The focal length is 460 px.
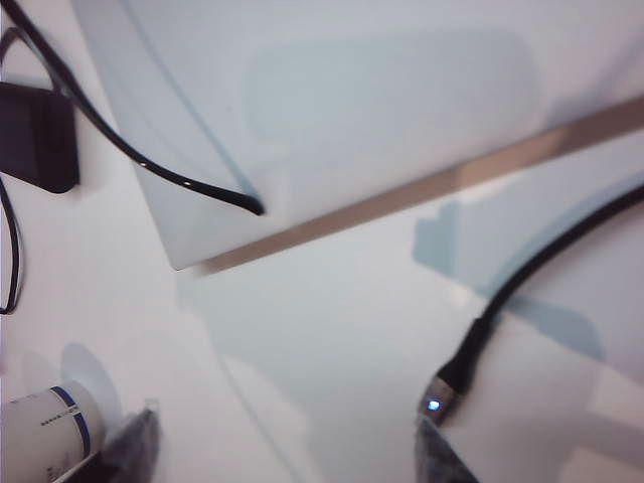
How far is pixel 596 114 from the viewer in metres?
0.112

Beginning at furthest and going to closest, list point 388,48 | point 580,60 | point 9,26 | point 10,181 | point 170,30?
point 10,181
point 9,26
point 170,30
point 388,48
point 580,60

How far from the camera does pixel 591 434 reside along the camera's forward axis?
13.0cm

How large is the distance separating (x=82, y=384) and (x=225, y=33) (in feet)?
0.921

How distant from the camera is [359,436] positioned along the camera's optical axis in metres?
0.183

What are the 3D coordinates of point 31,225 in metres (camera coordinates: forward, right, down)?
(0.316, -0.203, -0.010)

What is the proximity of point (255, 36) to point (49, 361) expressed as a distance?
0.321 meters

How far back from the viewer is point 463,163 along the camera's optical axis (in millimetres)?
123

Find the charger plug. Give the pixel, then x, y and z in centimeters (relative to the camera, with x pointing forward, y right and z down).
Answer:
[439,401], at (15.2, 3.7, 5.4)

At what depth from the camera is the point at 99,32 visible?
19.9 cm

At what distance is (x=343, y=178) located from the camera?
14.5cm

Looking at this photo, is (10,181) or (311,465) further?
(10,181)

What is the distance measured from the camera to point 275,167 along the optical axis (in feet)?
0.525

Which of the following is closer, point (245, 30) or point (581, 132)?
point (581, 132)

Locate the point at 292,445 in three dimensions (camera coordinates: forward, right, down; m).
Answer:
(0.208, -0.016, 0.093)

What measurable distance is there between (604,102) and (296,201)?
0.093 m

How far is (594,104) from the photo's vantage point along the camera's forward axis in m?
0.103

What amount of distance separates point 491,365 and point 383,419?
2.02 inches
